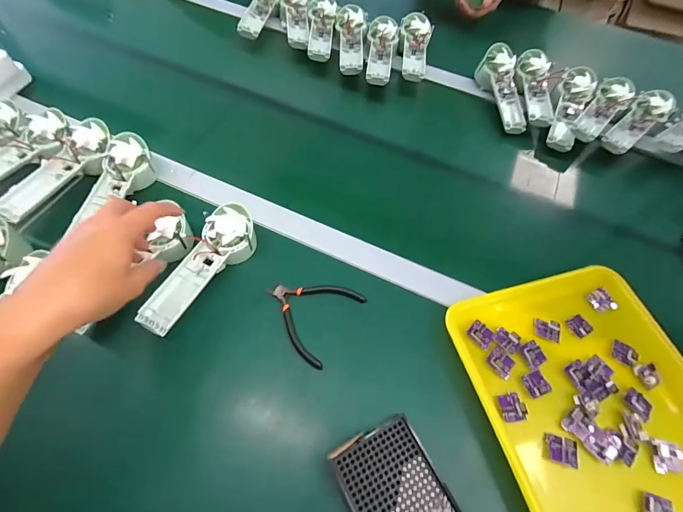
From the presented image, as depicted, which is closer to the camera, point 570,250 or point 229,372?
point 229,372

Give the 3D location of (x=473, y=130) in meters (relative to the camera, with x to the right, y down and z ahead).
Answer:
(0.252, -0.238, 0.667)

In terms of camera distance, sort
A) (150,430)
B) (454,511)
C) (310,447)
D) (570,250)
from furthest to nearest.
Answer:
(570,250)
(310,447)
(150,430)
(454,511)

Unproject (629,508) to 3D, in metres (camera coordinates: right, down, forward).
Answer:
(0.284, 0.249, 0.347)

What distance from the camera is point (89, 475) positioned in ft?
1.265

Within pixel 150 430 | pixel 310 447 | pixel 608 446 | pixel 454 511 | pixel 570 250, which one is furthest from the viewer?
pixel 570 250

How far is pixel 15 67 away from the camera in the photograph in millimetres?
560

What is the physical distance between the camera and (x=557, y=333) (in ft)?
1.385

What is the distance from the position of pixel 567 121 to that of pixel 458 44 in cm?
37.3

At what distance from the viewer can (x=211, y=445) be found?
0.467 metres

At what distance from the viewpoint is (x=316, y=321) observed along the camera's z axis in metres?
0.532

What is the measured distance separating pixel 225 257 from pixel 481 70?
56.9 centimetres

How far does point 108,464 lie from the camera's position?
1.317ft

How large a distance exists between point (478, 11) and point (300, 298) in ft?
2.236

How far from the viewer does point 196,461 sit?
452 millimetres

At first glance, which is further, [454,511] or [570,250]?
[570,250]

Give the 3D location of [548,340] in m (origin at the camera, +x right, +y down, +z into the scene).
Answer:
(0.248, 0.101, 0.421)

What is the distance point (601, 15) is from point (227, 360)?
2267 millimetres

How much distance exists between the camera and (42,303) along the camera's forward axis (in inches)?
9.93

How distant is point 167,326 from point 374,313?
0.272 meters

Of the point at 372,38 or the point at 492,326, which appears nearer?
the point at 492,326

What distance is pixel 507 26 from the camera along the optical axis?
2.746ft

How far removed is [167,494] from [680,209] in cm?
91.5
